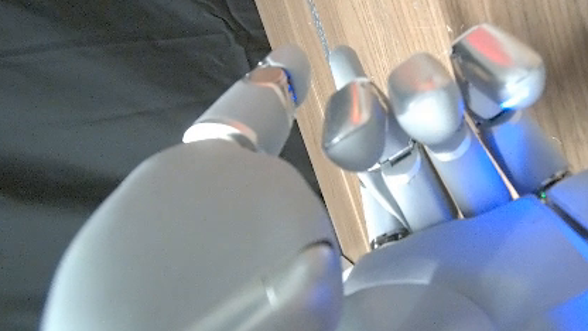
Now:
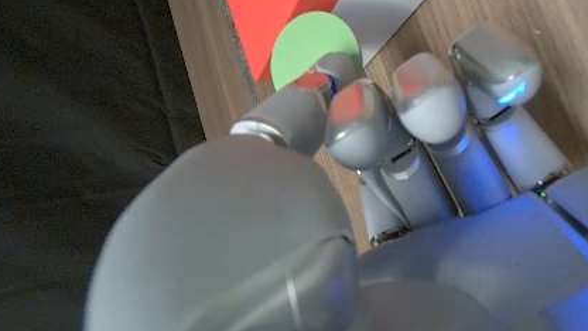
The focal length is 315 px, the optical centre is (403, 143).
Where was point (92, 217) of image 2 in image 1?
[166, 60]
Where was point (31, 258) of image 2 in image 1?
[128, 90]
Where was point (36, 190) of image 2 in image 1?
[117, 32]
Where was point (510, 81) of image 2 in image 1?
moved
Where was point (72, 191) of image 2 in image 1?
[146, 36]
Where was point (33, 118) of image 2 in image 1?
out of view
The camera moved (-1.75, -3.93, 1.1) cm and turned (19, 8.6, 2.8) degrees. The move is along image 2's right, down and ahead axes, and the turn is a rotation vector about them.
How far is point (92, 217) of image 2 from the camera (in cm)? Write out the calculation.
In image 1: (166, 60)
Lens distortion: small, but non-square pixels can throw off triangulation
Depth by eye ≈ 46.8 cm
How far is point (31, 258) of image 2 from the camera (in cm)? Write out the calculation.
In image 1: (128, 90)
Lens distortion: small, but non-square pixels can throw off triangulation
Depth by eye ≈ 42.0 cm
